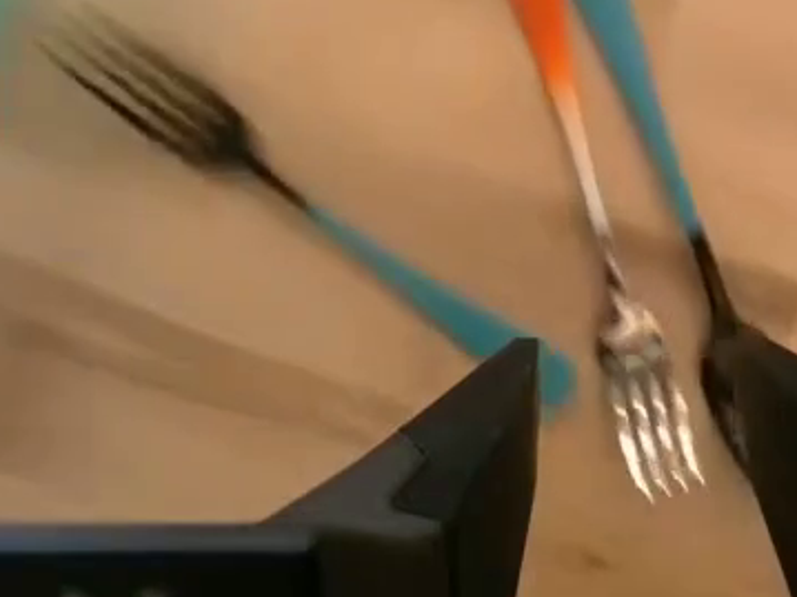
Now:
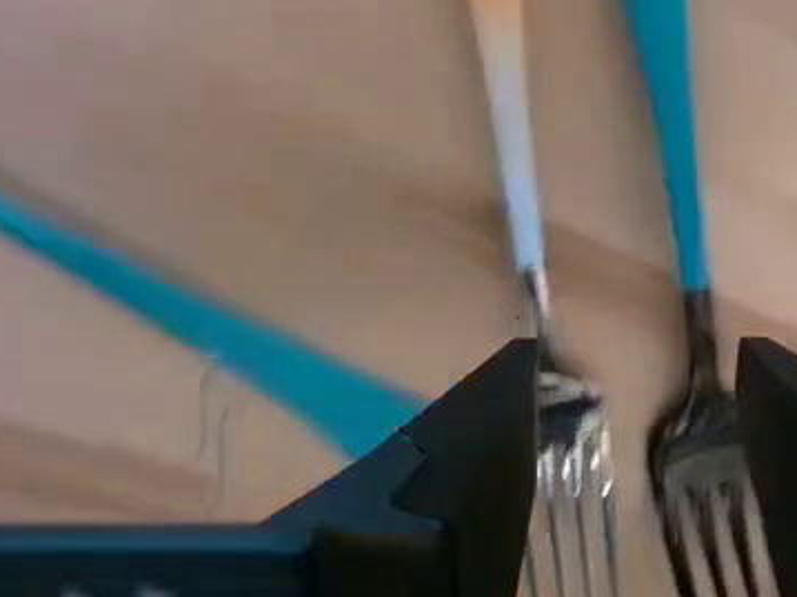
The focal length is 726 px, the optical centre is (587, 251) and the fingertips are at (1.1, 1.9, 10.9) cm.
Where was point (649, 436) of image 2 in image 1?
[700, 364]
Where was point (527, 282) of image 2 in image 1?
[603, 255]
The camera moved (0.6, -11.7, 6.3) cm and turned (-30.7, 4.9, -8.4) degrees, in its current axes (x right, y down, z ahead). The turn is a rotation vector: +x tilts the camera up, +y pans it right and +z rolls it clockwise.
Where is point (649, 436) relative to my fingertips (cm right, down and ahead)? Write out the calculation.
Match in image 1: (700, 364)
Lens distortion: small
Without the rotation = (700, 364) rotated by (30.7, -4.9, 8.4) degrees = (652, -26)
Parallax in y = -26 - 436 = -462 px
Pixels from centre = -26 - 251 = -277 px
Depth = (focal length · move down - pixels from centre · move ahead) / parallax = (726 · (-11.7) - (-277) · 6.3) / (-462) = (-8494.2 - (-1745.1)) / (-462) = -6749.1 / (-462) = 14.6 cm
Right of the camera = (x - centre x) · depth / focal length = (649 - 587) · 14.6 / 726 = 1.2 cm
Down from the camera = (y - centre y) · depth / focal length = (436 - 251) · 14.6 / 726 = 3.7 cm
From the fingertips = (right, down, depth) - fingertips = (1.2, 3.7, 14.6) - (1.1, 1.9, 10.9) = (0.1, 1.8, 3.7) cm
Between the fingers? no
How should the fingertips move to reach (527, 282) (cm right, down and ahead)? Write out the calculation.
Match in image 1: (603, 255)
Lens distortion: small
Without the rotation = (603, 255) rotated by (30.7, -4.9, 8.4) degrees = (568, -176)
Parallax in y = -176 - 282 = -458 px
Pixels from centre = -176 - 251 = -427 px
Depth = (focal length · move down - pixels from centre · move ahead) / parallax = (726 · (-11.7) - (-427) · 6.3) / (-458) = (-8494.2 - (-2690.1)) / (-458) = -5804.1 / (-458) = 12.7 cm
Right of the camera = (x - centre x) · depth / focal length = (527 - 587) · 12.7 / 726 = -1.0 cm
Down from the camera = (y - centre y) · depth / focal length = (282 - 251) · 12.7 / 726 = 0.5 cm
From the fingertips = (right, down, depth) - fingertips = (-1.0, 0.5, 12.7) - (1.1, 1.9, 10.9) = (-2.1, -1.4, 1.8) cm
Between the fingers? no
